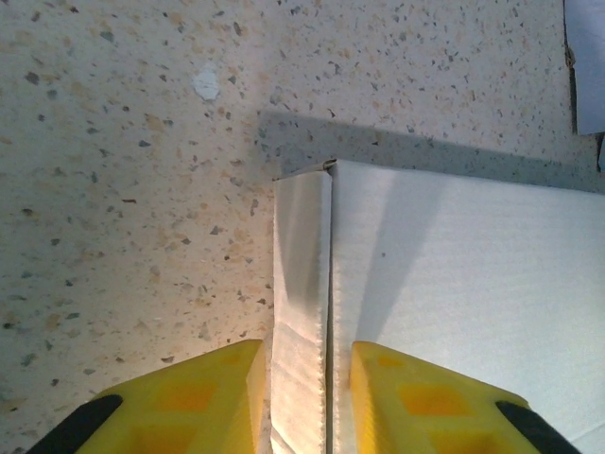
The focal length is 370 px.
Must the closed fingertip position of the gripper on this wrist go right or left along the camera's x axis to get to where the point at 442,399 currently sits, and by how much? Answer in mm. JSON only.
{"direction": "right", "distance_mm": 25}

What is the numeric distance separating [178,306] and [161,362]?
1.6cm

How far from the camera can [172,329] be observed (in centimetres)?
10.1

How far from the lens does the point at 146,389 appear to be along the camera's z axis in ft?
0.217

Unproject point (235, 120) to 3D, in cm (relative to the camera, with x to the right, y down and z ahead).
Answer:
(-1.9, -3.1, 10.7)

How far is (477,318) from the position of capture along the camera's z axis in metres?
0.125

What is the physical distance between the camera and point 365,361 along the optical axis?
3.06 inches

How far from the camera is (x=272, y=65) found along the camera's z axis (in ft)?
0.370

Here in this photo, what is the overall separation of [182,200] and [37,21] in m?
0.051

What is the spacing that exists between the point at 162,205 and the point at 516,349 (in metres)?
0.137

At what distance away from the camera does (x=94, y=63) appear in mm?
88

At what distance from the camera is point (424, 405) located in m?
0.068

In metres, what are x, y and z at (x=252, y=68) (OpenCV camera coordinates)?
(-0.015, -0.047, 0.109)

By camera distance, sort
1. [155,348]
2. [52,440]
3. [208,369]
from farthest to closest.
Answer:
[155,348] > [208,369] > [52,440]

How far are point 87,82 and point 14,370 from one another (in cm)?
6.8

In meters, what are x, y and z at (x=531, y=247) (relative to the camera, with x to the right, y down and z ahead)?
(0.089, 0.008, 0.142)

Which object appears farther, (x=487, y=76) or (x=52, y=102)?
(x=487, y=76)

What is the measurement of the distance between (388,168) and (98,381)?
0.094 meters

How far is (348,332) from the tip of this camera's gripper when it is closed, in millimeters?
13

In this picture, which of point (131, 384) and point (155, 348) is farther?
point (155, 348)

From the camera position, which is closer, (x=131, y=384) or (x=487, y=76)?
(x=131, y=384)

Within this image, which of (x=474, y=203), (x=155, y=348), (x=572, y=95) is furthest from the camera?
(x=572, y=95)

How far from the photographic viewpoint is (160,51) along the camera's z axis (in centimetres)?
9.5

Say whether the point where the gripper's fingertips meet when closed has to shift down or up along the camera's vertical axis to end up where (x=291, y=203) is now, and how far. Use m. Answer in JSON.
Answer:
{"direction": "up", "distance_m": 0.041}

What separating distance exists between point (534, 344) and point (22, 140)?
18.2 centimetres

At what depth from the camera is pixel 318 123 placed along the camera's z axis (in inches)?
4.82

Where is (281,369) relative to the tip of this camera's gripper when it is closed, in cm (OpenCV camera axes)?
(-0.8, 0.9, 1.9)
